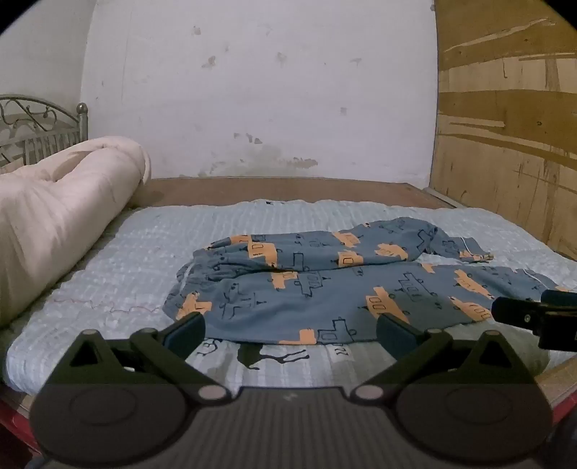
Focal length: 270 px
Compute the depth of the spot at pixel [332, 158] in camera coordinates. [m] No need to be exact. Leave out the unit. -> 1.48
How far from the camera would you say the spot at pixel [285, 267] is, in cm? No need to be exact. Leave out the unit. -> 35
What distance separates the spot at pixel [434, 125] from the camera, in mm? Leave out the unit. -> 1386
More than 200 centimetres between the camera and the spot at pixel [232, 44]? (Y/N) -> N.
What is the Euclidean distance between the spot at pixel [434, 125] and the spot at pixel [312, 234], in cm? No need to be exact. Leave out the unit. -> 144
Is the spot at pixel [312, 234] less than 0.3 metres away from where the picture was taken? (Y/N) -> N.
